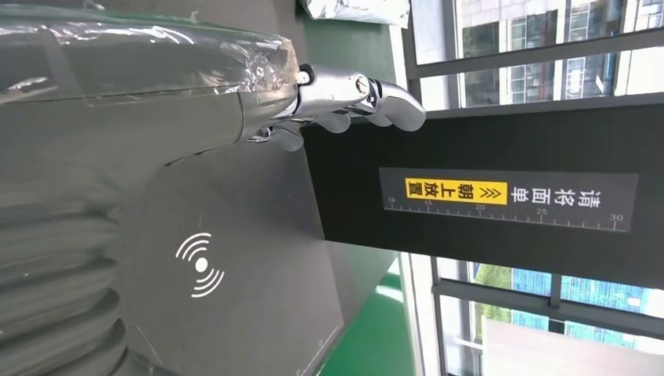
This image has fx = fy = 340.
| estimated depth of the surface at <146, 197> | 232 mm |
